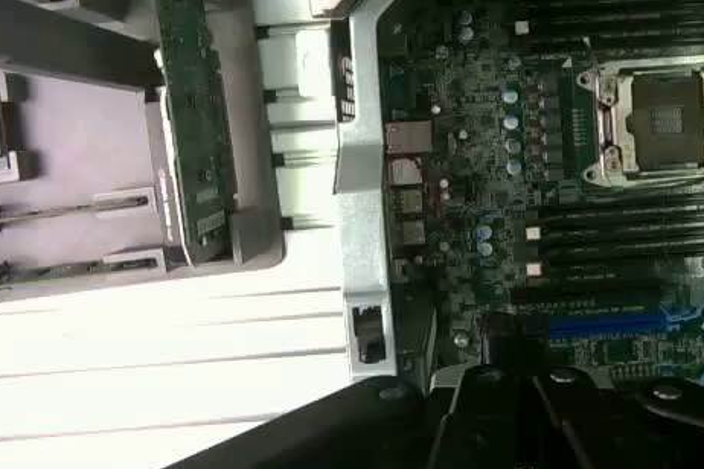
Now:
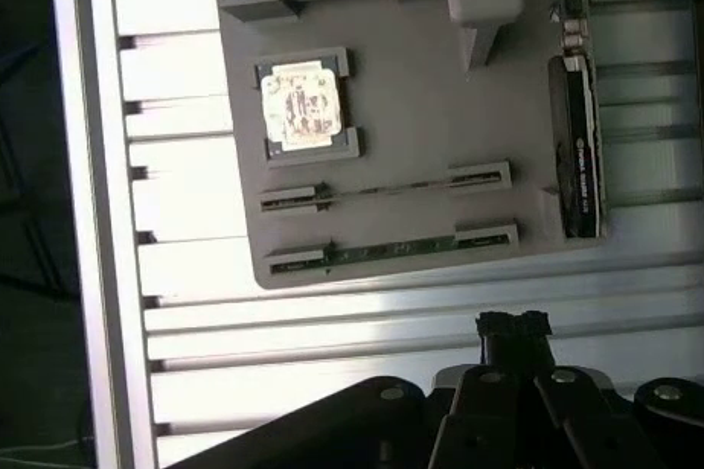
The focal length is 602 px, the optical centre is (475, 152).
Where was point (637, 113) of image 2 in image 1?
[306, 136]
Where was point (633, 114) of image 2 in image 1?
[307, 138]
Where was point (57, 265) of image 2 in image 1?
out of view
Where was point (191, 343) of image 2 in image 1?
out of view
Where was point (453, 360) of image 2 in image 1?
[129, 380]
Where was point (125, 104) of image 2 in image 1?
out of view
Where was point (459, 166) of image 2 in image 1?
[119, 190]
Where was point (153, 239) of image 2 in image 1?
out of view
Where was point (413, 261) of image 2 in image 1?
[81, 282]
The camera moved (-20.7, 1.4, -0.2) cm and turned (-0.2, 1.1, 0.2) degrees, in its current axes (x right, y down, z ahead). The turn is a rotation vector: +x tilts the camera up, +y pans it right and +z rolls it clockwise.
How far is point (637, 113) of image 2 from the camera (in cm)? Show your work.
In image 1: (306, 136)
Lens distortion: small
Corrected for the turn = (306, 136) rotated by (0.2, -1.1, -0.2) degrees = (293, 134)
Shift in x = 293 - 637 = -344 px
Pixels from centre = 293 - 475 = -182 px
Depth = (focal length * move right - pixels from centre * move ahead) / shift = (602 * (-20.7) - (-182) * (-0.2)) / (-344) = (-12461.4 - 36.4) / (-344) = -12497.8 / (-344) = 36.3 cm
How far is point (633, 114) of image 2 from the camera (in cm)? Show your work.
In image 1: (307, 138)
Lens distortion: small
Corrected for the turn = (307, 138) rotated by (0.2, -1.1, -0.2) degrees = (294, 136)
Shift in x = 294 - 633 = -339 px
Pixels from centre = 294 - 475 = -181 px
Depth = (focal length * move right - pixels from centre * move ahead) / shift = (602 * (-20.7) - (-181) * (-0.2)) / (-339) = (-12461.4 - 36.2) / (-339) = -12497.6 / (-339) = 36.9 cm
